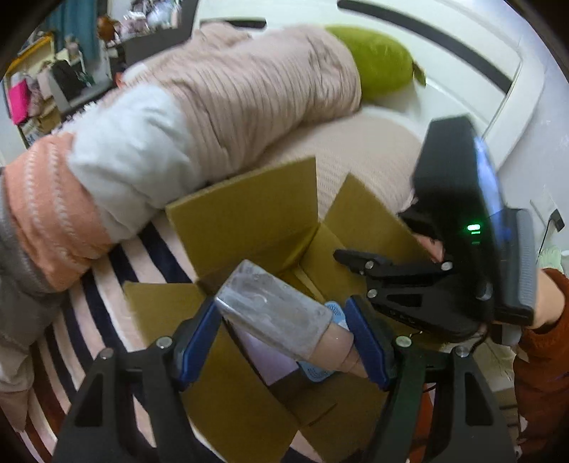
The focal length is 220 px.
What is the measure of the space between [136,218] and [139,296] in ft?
0.60

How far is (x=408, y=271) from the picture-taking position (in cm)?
13.4

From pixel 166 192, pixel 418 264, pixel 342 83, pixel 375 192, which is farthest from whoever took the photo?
pixel 342 83

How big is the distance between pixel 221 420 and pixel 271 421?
4.7 cm

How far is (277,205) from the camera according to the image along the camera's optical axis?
0.18 meters

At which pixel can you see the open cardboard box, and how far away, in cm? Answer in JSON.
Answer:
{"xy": [245, 217], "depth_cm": 17.2}

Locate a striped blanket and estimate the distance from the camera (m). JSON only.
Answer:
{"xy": [107, 285], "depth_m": 0.247}

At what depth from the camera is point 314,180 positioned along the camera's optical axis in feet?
0.64

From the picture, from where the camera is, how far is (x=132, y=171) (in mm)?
188

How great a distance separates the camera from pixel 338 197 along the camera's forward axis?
18.9cm

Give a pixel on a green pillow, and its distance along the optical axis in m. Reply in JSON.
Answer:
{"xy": [381, 68], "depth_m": 0.332}

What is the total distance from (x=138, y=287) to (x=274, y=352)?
0.478 feet

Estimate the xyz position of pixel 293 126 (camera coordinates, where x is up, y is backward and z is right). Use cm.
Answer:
(19.6, -33.9, 1.6)

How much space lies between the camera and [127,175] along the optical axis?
0.19 metres

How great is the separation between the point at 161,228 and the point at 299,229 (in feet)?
0.78

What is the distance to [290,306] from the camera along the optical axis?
0.10 meters

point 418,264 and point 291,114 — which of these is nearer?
point 418,264

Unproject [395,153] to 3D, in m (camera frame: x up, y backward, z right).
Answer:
(0.149, -0.318, 0.191)

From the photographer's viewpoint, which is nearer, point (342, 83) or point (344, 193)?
point (344, 193)

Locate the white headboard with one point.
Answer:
[462,71]

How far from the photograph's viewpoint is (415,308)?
4.46 inches

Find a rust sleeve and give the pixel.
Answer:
(542, 380)
